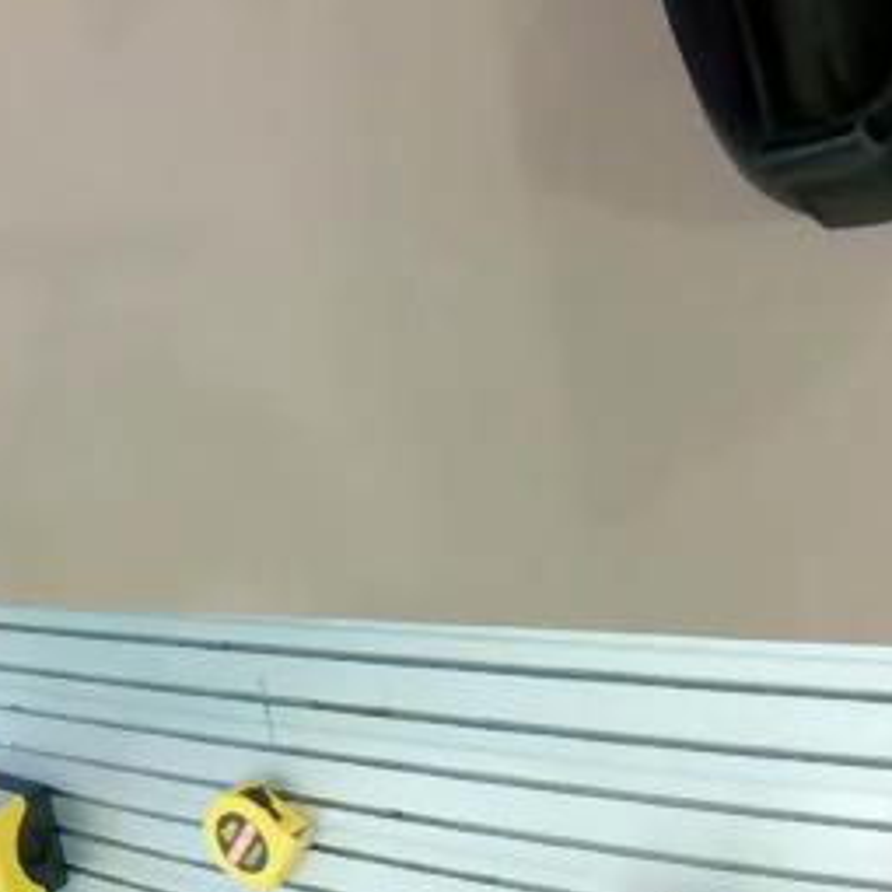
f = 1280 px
<question>need width of the yellow tape measure at 257,834
Report lengths in millimeters. No need to be exact. Tell me briefly.</question>
<answer>About 55 mm across.</answer>
<question>For this image, determine the depth of the yellow tape measure at 257,834. Report lengths in millimeters. No need to be exact. Tell me briefly.</question>
<answer>Approximately 721 mm.</answer>
